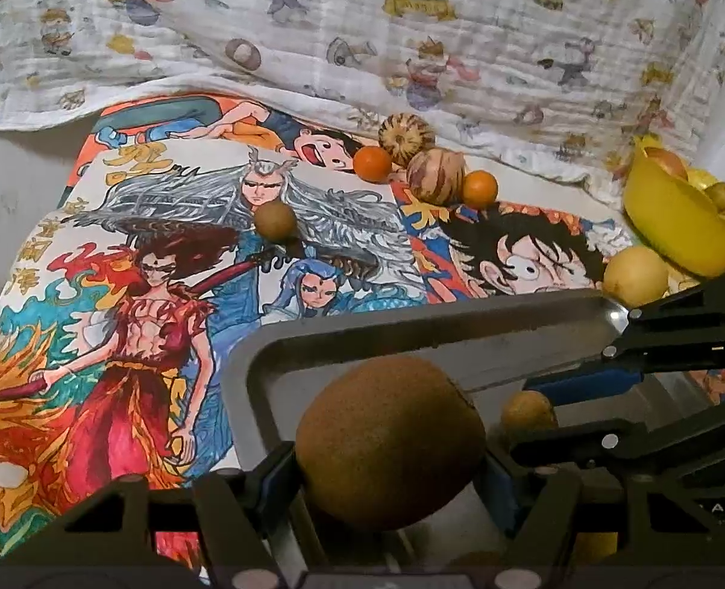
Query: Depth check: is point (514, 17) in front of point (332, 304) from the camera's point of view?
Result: no
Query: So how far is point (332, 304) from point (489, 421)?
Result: approx. 4.3 inches
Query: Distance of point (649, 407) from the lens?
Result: approx. 9.8 inches
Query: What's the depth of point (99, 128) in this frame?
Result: approx. 13.2 inches
